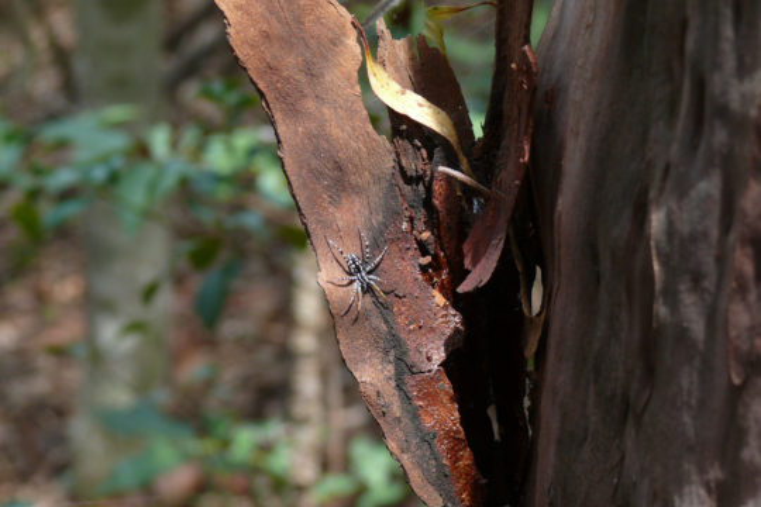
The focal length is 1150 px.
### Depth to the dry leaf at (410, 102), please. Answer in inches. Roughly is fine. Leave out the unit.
13

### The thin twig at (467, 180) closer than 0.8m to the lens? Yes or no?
Yes.

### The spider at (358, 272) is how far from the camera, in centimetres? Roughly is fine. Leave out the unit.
33

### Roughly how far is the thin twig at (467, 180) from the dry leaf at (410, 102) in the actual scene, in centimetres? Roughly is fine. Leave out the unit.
3

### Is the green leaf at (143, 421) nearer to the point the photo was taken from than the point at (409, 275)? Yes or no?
No.

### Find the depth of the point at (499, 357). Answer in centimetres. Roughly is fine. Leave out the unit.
35

